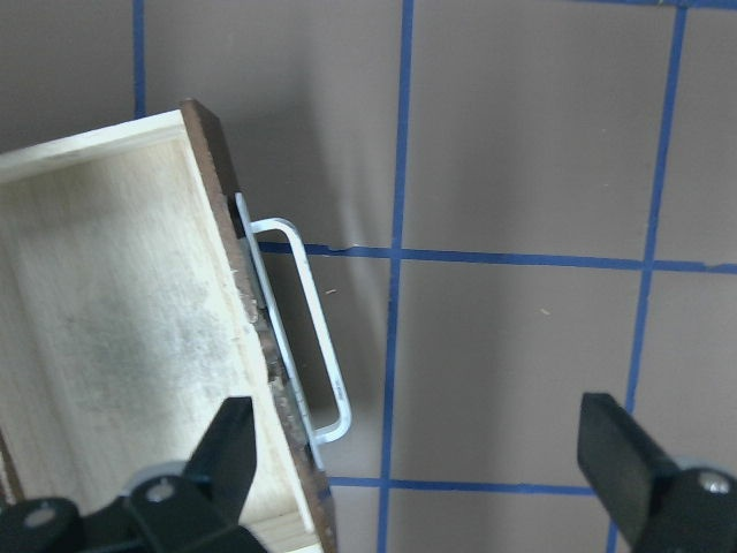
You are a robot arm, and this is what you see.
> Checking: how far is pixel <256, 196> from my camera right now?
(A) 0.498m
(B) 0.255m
A
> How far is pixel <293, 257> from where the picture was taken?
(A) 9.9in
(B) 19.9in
B
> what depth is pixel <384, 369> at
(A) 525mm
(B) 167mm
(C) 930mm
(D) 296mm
A
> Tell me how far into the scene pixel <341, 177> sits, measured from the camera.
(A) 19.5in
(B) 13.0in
A
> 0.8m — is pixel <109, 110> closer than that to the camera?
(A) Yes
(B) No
A
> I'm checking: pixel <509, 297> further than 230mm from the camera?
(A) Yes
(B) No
A
